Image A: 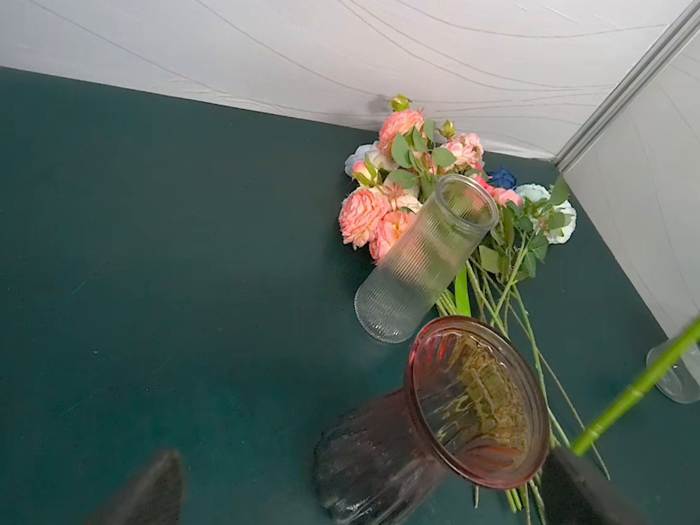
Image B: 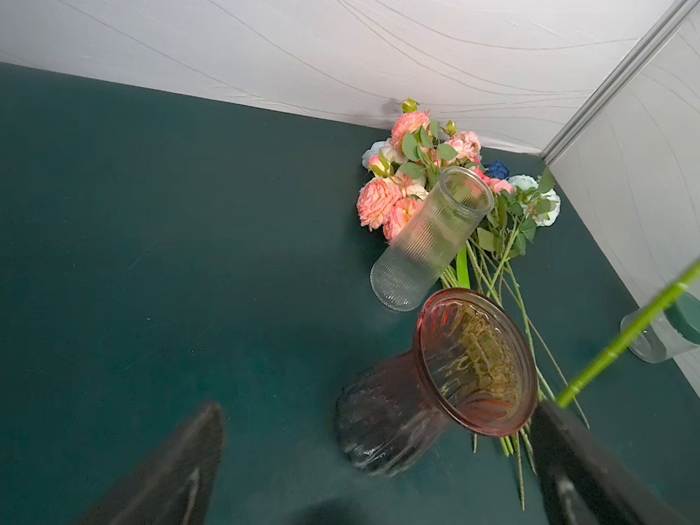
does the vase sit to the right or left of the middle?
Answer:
Right.
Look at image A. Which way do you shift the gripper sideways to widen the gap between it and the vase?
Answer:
Left.
